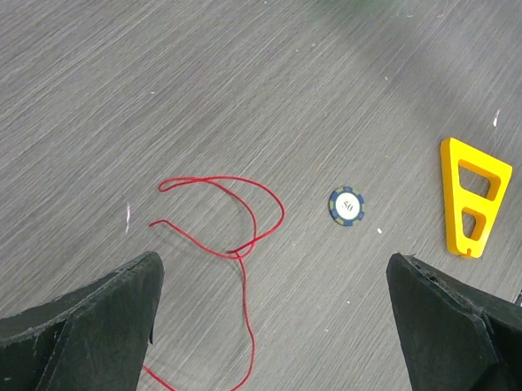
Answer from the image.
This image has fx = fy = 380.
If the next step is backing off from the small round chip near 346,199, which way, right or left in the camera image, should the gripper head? Left
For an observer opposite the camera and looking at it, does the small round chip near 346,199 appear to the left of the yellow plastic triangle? No
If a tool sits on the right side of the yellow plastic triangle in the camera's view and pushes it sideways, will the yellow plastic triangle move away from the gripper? No
